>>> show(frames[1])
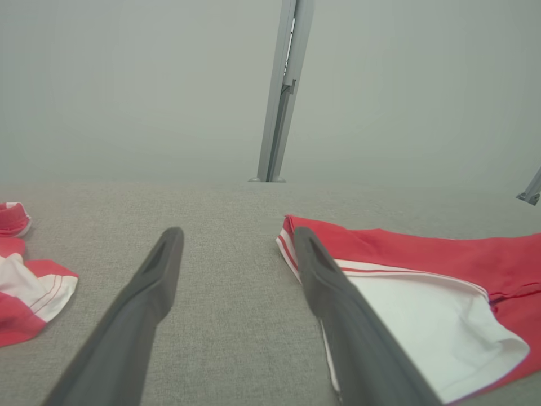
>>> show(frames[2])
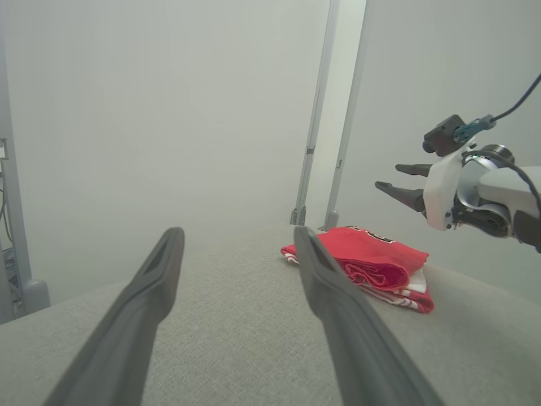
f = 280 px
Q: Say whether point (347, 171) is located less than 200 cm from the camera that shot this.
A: Yes.
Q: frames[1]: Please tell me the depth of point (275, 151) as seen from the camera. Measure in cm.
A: ~76.2 cm.
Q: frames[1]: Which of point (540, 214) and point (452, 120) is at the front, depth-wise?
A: Point (540, 214).
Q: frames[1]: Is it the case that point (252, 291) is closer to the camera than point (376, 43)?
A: Yes.
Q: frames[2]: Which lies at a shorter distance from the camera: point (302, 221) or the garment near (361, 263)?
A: The garment near (361, 263).
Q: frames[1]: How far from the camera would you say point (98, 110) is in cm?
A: ~59.0 cm.
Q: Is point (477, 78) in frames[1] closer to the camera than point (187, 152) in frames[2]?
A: No.
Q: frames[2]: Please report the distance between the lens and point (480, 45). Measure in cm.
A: ~73.3 cm.
